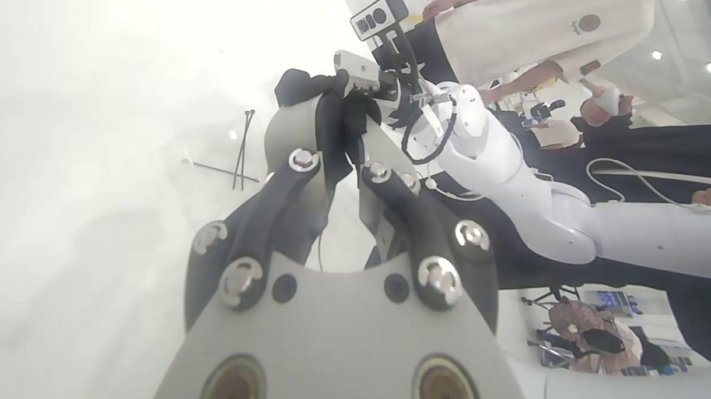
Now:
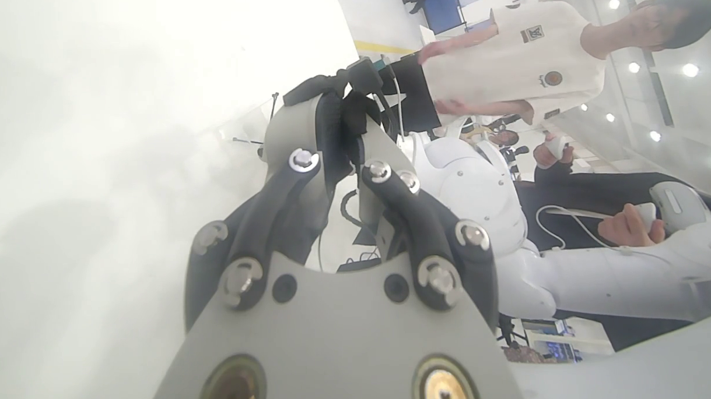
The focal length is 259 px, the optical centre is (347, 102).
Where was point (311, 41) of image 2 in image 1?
[305, 27]
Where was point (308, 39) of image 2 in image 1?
[301, 25]
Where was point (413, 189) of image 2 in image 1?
on the gripper
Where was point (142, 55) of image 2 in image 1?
[99, 79]
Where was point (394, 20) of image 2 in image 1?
out of view
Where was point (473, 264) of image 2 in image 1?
on the gripper
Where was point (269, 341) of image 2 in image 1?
on the gripper
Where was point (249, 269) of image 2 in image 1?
on the gripper
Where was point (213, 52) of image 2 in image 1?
[188, 60]
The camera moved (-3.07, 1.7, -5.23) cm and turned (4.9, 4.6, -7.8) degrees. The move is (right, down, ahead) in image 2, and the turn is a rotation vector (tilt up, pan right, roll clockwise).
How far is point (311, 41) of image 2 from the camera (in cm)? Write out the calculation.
Match in image 1: (305, 27)
Lens distortion: small
Corrected for the turn = (305, 27) rotated by (-4.9, -4.6, 7.8) degrees = (294, 43)
Parallax in x = 294 − 311 = -17 px
Pixels from centre = 294 − 347 = -53 px
Depth = (focal length × move right − pixels from centre × move ahead) / parallax = (259 × (-3.07) − (-53) × (-5.23)) / (-17) = (-795.13 − 277.19) / (-17) = -1072.32 / (-17) = 63.1 cm
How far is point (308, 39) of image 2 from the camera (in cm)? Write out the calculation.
Match in image 1: (301, 25)
Lens distortion: small
Corrected for the turn = (301, 25) rotated by (-4.9, -4.6, 7.8) degrees = (290, 41)
Parallax in x = 290 − 308 = -18 px
Pixels from centre = 290 − 347 = -57 px
Depth = (focal length × move right − pixels from centre × move ahead) / parallax = (259 × (-3.07) − (-57) × (-5.23)) / (-18) = (-795.13 − 298.11) / (-18) = -1093.24 / (-18) = 60.7 cm
